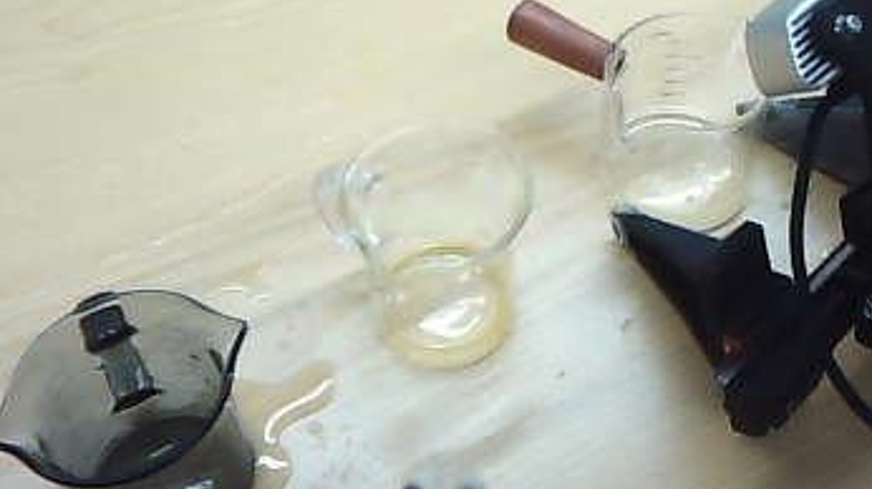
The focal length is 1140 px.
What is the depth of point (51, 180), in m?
0.43
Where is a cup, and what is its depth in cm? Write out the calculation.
Position in the image: (432, 200)
Endpoints: (372, 277), (530, 199)
Size in pixels = sqrt((530 - 372)**2 + (277 - 199)**2) = 176 px
Actual size ~ 6.6 cm
Distance = focal length * actual size / size in pixels = 1140 * 6.6 / 176 = 42.8 cm
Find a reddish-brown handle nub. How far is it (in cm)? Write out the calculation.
Position in the image: (538, 28)
Endpoints: (513, 15), (603, 60)
Size in pixels = sqrt((603 - 513)**2 + (60 - 15)**2) = 101 px
Actual size ~ 4.0 cm
Distance = focal length * actual size / size in pixels = 1140 * 4.0 / 101 = 45.1 cm
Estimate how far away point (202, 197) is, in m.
0.43
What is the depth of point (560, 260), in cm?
41.3
